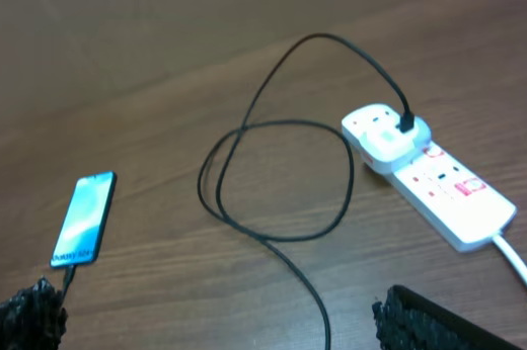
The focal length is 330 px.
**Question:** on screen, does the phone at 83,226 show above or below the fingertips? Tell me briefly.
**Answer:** The phone at 83,226 appears above the fingertips in the 2D image.

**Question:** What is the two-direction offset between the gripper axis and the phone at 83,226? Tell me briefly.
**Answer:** Go 215 mm to the left and 193 mm down.

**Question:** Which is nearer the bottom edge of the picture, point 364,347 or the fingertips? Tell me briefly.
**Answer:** Point 364,347 is closer to the bottom edge than the fingertips.

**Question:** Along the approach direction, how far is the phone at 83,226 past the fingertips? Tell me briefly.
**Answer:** Around 342 mm forward.

